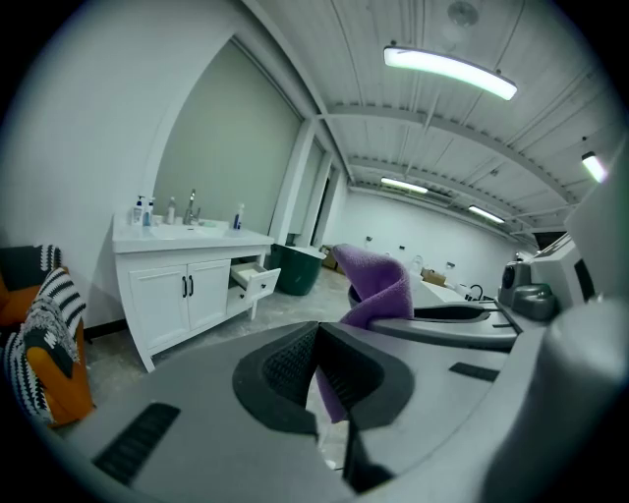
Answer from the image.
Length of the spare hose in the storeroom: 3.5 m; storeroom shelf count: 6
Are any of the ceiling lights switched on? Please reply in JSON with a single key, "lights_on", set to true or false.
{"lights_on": true}
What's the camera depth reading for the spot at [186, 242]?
0.55 metres.
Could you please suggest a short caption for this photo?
Wrist view of a washroom-style space
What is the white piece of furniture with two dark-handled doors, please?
A vanity cabinet
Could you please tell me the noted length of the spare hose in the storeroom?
3.5 m
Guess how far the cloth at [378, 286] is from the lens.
0.12 metres.
